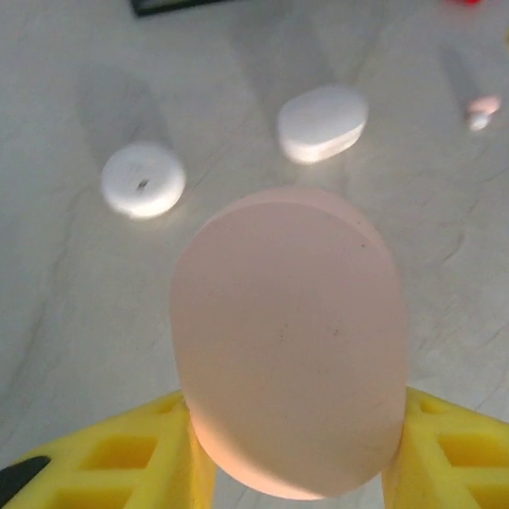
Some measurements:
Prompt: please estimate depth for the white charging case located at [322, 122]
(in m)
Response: 0.257 metres

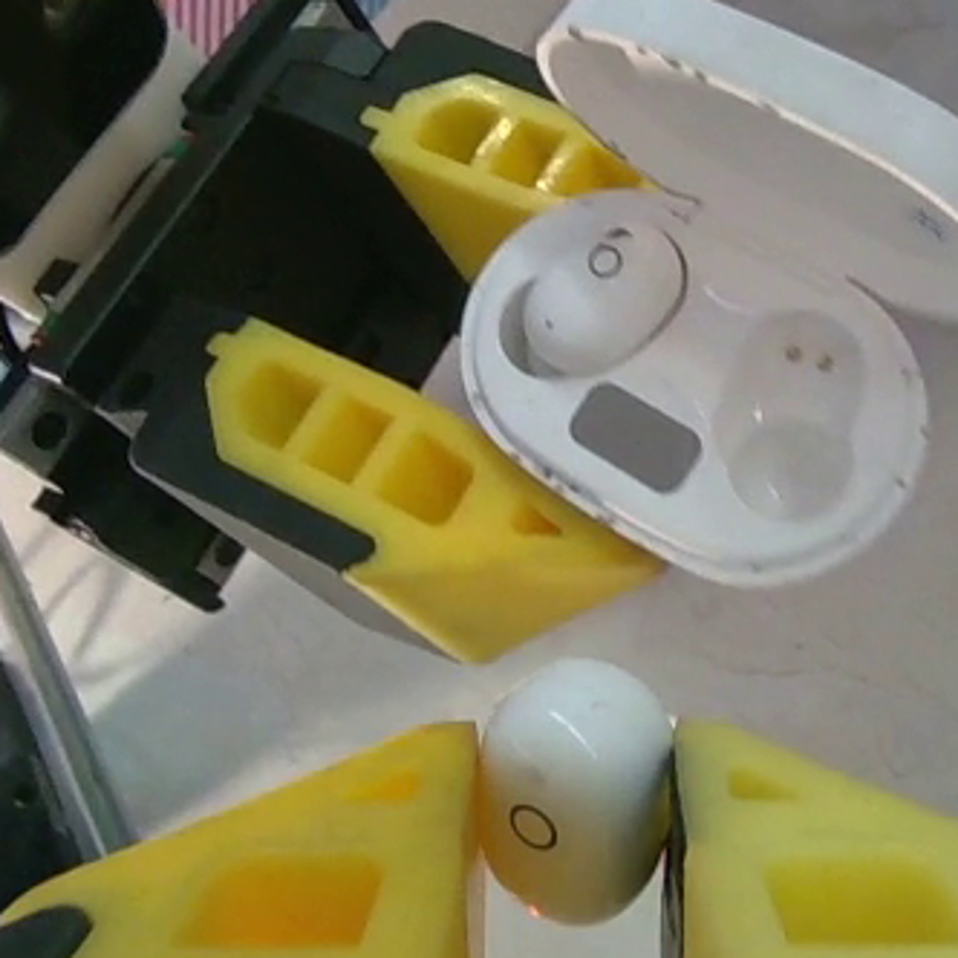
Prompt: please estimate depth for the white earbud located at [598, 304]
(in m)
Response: 0.139 metres

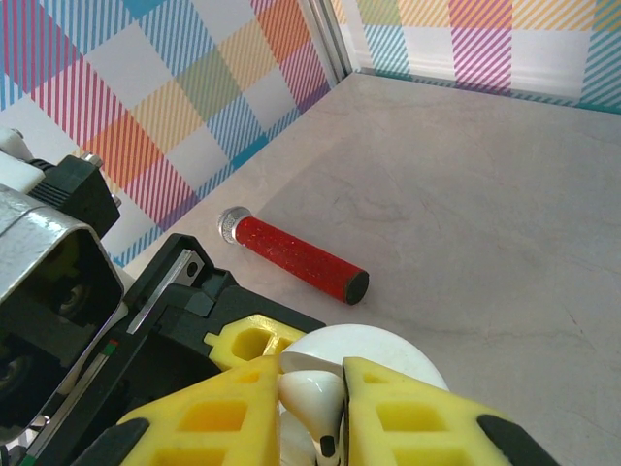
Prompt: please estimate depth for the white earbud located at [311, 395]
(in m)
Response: 0.085 metres

